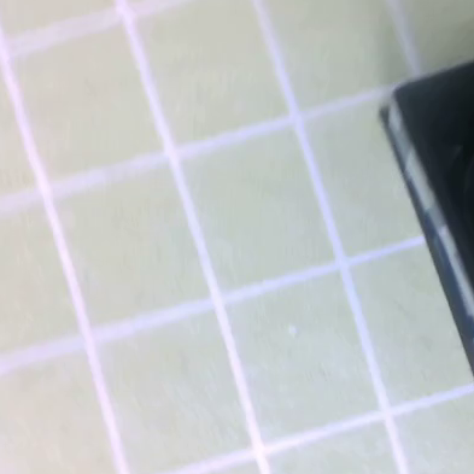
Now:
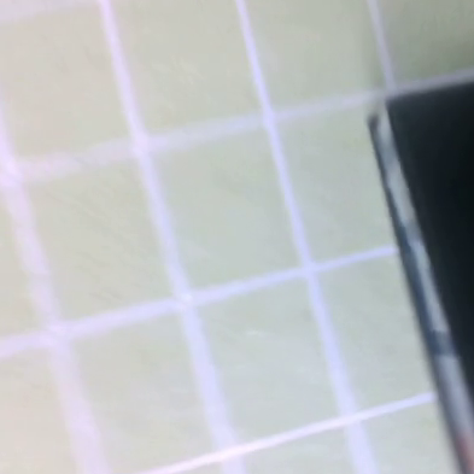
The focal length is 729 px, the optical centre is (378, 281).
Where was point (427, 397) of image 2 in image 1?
[467, 389]
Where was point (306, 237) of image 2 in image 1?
[336, 232]
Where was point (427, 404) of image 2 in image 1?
[468, 396]
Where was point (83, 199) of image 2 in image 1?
[117, 205]
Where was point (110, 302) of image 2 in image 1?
[145, 304]
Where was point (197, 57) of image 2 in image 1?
[222, 60]
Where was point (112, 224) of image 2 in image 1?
[145, 228]
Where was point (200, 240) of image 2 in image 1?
[232, 240]
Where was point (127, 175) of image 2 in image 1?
[158, 179]
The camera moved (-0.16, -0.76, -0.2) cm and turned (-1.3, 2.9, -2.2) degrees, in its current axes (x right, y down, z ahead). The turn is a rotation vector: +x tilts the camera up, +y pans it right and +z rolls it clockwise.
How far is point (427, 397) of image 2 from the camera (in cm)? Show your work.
Same point in image 1: (467, 389)
Lens distortion: small
Corrected for the turn = (467, 389) rotated by (1.3, -2.9, 2.2) degrees = (426, 374)
Parallax in y = 374 − 397 = -23 px
Pixels from centre = 374 − 281 = 93 px
Depth = (focal length × move down − pixels from centre × move ahead) ÷ parallax = (729 × (-0.76) − 93 × (-0.2)) ÷ (-23) = (-554.04 − (-18.6)) ÷ (-23) = -535.44 ÷ (-23) = 23.3 cm
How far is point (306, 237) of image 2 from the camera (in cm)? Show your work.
Same point in image 1: (336, 232)
Lens distortion: small
Corrected for the turn = (336, 232) rotated by (1.3, -2.9, 2.2) degrees = (301, 213)
Parallax in y = 213 − 237 = -24 px
Pixels from centre = 213 − 281 = -68 px
Depth = (focal length × move down − pixels from centre × move ahead) ÷ parallax = (729 × (-0.76) − (-68) × (-0.2)) ÷ (-24) = (-554.04 − 13.6) ÷ (-24) = -567.64 ÷ (-24) = 23.7 cm
